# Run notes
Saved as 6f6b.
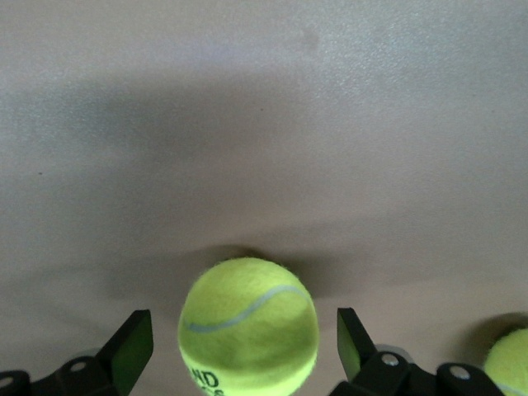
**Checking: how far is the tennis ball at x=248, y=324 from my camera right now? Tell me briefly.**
132 millimetres.

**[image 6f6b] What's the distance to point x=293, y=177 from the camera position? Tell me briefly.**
165 millimetres or so.

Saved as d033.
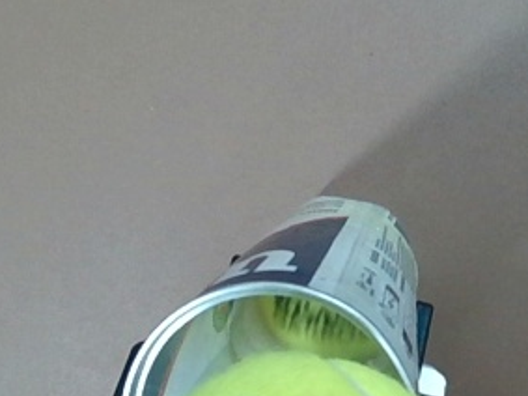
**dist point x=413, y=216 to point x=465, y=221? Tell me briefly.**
Estimated: 27 millimetres.

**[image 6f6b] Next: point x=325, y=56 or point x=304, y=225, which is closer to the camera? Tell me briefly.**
Point x=325, y=56 is the nearer one.

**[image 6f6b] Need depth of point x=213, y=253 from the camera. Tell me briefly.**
It's roughly 179 millimetres from the lens.

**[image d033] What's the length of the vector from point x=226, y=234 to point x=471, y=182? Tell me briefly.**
approx 129 millimetres

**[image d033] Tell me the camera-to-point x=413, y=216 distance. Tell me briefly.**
Around 364 millimetres.

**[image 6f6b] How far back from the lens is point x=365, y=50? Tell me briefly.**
That's 145 millimetres.

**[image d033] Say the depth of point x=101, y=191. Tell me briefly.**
About 396 millimetres.

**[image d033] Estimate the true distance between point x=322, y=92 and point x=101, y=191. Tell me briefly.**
I'd say 127 millimetres.

